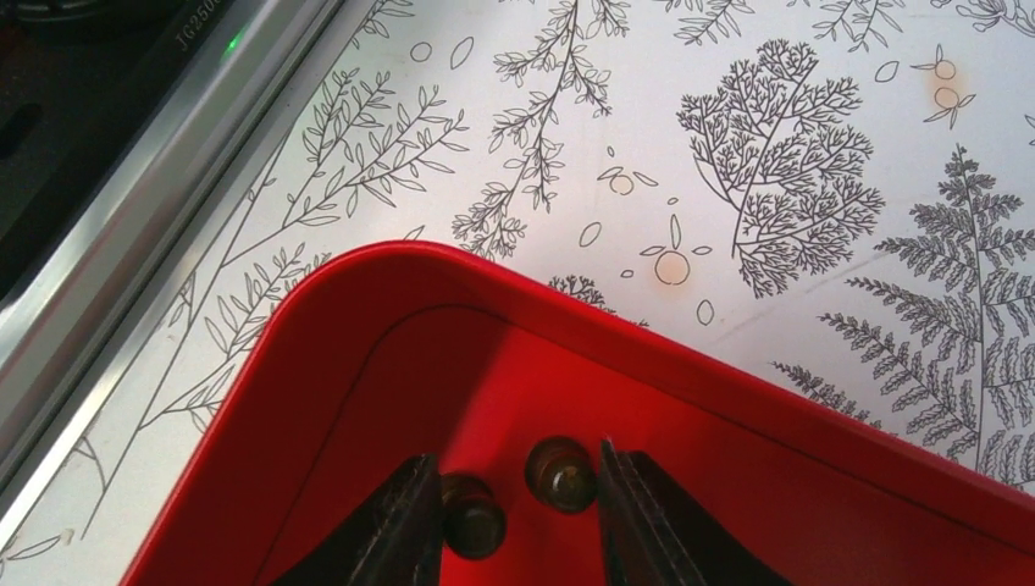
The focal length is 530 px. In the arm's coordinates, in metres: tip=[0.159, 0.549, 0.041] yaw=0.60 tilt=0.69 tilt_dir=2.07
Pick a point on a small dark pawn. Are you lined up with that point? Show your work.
Small dark pawn: at (558, 466)
Where the gripper would land if lowered straight down: (524, 474)
Error right in the picture ≈ 0.007 m
Error up in the picture ≈ 0.001 m
Picture right, in the arm's axes = (cos(yaw), sin(yaw)) = (cos(0.60), sin(0.60)) = (0.825, 0.565)
Picture up, in the arm's axes = (-sin(yaw), cos(yaw)) = (-0.565, 0.825)
Move = error right × picture right + error up × picture up = 0.007 × (0.825, 0.565) + 0.001 × (-0.565, 0.825) = (0.005, 0.005) m
New position = tip + move = (0.159, 0.549) + (0.005, 0.005) = (0.164, 0.554) m
Distance to move = √(0.005² + 0.005²) = 0.007 m
Lined up (within 0.02 m)? 0.007 < 0.02, so yes
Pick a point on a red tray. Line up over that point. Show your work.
Red tray: at (425, 354)
Where the gripper would land if lowered straight down: (524, 474)
Error right in the picture ≈ -0.024 m
Error up in the picture ≈ 0.027 m
Picture right, in the arm's axes = (cos(yaw), sin(yaw)) = (cos(0.60), sin(0.60)) = (0.825, 0.565)
Picture up, in the arm's axes = (-sin(yaw), cos(yaw)) = (-0.565, 0.825)
Move = error right × picture right + error up × picture up = -0.024 × (0.825, 0.565) + 0.027 × (-0.565, 0.825) = (-0.035, 0.009) m
New position = tip + move = (0.159, 0.549) + (-0.035, 0.009) = (0.124, 0.558) m
Distance to move = √((-0.035)² + 0.009²) = 0.036 m
Lined up already (within 0.02 m)? 0.036 ≥ 0.02, so no
